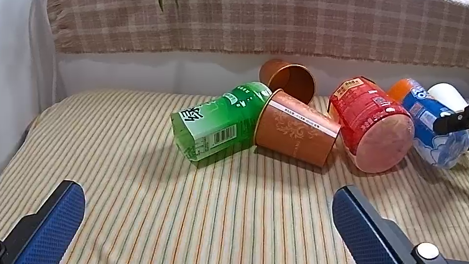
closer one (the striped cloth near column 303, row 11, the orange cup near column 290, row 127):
orange cup
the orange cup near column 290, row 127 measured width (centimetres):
5.8
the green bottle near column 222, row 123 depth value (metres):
0.314
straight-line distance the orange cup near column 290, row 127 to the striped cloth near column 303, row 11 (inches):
7.9
